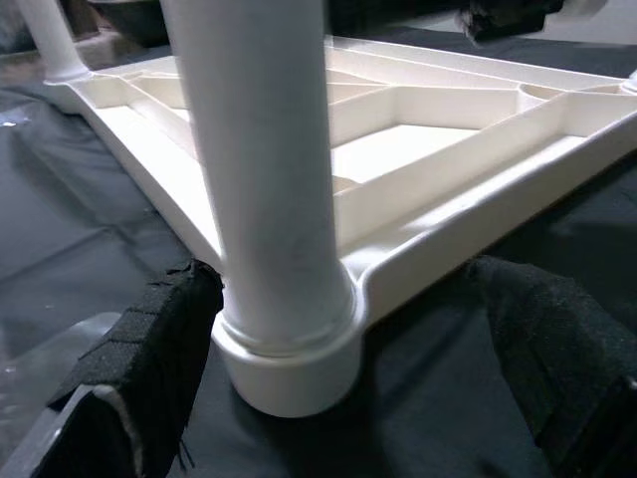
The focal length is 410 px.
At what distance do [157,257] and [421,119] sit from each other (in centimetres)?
24.0

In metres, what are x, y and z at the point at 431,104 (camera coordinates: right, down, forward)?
(0.092, -0.114, 0.335)

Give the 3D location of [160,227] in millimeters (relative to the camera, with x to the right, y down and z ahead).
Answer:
(-110, -9, 277)

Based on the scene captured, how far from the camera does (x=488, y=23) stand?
0.587 ft

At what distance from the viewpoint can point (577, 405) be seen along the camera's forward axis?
0.07 m

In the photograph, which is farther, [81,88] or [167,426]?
[81,88]

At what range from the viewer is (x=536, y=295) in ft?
0.26

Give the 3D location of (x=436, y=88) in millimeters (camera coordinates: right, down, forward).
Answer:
(94, -124, 327)

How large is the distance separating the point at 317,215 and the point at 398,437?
0.09 metres

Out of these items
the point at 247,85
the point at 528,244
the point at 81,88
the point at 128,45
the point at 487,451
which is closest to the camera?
the point at 247,85

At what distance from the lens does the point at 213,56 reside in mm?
88

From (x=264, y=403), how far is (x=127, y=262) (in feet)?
0.51

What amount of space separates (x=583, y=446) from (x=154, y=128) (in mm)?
417

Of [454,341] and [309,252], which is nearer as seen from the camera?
[309,252]

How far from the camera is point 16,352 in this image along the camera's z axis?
0.20m

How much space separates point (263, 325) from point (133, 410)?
0.07m

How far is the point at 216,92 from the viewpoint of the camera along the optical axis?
0.09m

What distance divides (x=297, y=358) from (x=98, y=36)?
1144 millimetres

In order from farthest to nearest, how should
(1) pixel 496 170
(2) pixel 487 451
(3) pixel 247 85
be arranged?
(1) pixel 496 170 > (2) pixel 487 451 > (3) pixel 247 85

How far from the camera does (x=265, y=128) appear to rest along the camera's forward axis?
0.10 metres

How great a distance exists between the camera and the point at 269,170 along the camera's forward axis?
0.10 meters

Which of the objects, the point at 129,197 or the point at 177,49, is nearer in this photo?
the point at 177,49

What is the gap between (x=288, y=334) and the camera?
4.94 inches
